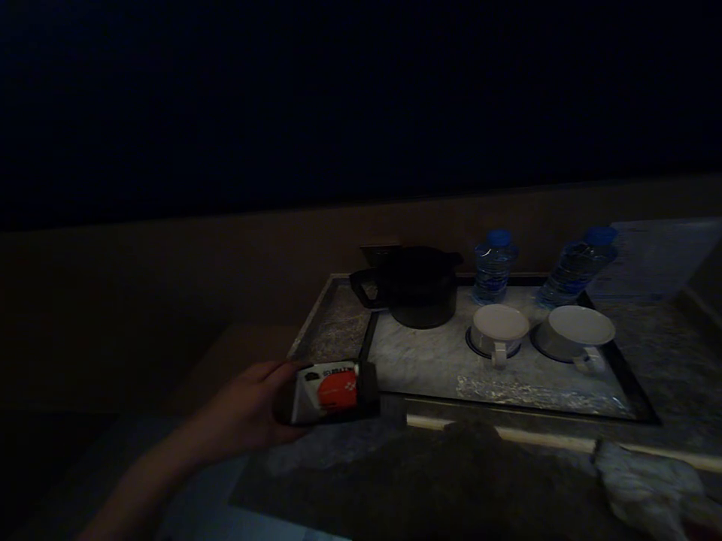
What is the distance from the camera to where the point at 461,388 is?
0.366 metres

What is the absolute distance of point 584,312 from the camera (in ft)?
1.051

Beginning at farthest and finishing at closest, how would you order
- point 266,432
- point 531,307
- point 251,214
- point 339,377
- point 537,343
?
point 251,214, point 531,307, point 537,343, point 339,377, point 266,432

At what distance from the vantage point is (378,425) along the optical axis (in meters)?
0.374

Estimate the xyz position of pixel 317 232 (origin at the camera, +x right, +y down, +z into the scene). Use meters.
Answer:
(-0.176, -0.209, 1.039)

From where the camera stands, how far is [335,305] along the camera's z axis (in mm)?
592

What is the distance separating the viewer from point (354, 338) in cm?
51.3

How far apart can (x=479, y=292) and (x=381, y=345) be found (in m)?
0.240

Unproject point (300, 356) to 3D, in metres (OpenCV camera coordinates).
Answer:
(-0.125, 0.240, 0.525)

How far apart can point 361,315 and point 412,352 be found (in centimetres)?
16.0

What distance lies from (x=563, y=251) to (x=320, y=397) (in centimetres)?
43.4

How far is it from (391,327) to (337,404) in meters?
0.228

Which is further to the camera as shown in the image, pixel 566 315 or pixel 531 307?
pixel 531 307

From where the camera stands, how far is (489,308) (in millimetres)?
366

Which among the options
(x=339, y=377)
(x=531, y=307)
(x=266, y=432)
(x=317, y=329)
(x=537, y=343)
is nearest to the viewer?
(x=266, y=432)

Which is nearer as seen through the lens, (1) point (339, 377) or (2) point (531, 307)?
(1) point (339, 377)

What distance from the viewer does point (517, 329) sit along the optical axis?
0.334m

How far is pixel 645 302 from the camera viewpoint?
0.391 m

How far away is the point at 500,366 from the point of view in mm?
331

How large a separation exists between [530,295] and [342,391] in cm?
42.4

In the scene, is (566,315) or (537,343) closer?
(566,315)

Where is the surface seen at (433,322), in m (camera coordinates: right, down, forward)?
(0.142, 0.135, 0.455)

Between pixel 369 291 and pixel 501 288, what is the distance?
25.3 centimetres
